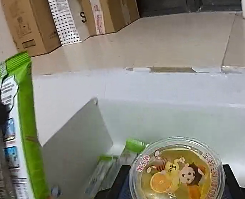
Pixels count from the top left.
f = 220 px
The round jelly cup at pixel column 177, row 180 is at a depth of 101mm.
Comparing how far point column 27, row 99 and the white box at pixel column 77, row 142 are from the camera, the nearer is point column 27, row 99.
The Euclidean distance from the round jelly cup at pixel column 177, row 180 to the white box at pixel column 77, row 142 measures 298mm.
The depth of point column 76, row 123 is 375mm.
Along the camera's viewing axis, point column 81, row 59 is 614mm out.
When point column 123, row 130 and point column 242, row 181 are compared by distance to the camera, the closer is point column 242, row 181.
